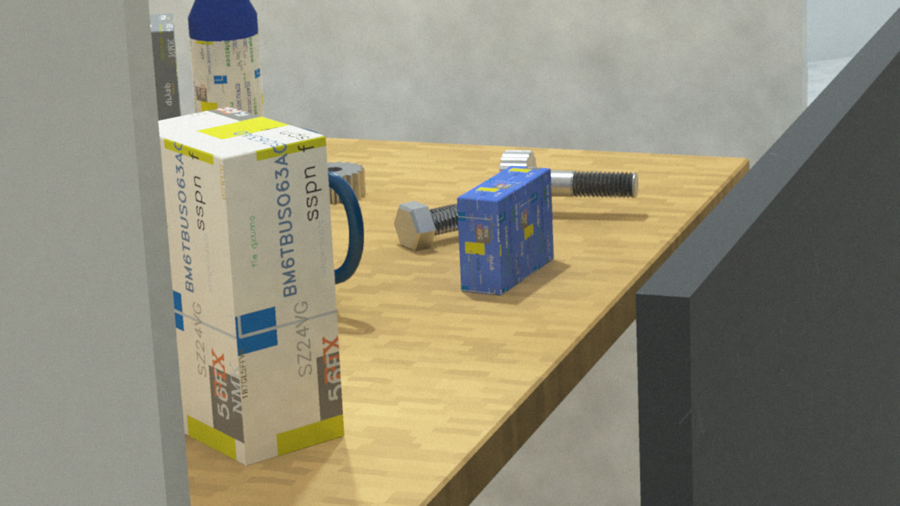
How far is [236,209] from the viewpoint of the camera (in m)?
1.282

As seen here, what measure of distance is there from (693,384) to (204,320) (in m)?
0.512

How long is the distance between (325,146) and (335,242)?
424mm

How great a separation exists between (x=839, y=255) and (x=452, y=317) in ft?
1.596

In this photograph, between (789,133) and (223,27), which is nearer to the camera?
(789,133)

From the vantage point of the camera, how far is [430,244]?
1.701m

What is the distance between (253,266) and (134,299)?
36.3 cm

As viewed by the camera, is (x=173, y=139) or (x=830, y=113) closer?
(x=830, y=113)

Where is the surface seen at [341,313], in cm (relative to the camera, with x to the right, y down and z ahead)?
(-7.1, 3.9, 157.3)

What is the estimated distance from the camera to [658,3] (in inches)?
80.52

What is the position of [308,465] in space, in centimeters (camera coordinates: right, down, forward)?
(-7.8, 11.7, 131.9)

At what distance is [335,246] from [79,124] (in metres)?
0.803

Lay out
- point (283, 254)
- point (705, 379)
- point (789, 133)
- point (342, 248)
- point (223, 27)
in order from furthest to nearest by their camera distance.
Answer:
1. point (223, 27)
2. point (342, 248)
3. point (283, 254)
4. point (789, 133)
5. point (705, 379)

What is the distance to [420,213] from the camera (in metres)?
1.690

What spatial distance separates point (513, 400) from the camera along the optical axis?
4.602ft

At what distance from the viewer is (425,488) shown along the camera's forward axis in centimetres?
128.1

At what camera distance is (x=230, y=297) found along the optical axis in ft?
4.249

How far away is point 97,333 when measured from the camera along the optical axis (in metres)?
0.945

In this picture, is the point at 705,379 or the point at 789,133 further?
the point at 789,133

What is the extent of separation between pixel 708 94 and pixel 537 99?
6.11 inches

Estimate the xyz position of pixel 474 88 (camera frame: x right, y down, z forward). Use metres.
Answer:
(0.022, -0.147, 2.128)

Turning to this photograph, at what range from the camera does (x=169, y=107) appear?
161.3cm

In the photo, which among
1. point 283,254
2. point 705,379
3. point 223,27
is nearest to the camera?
point 705,379
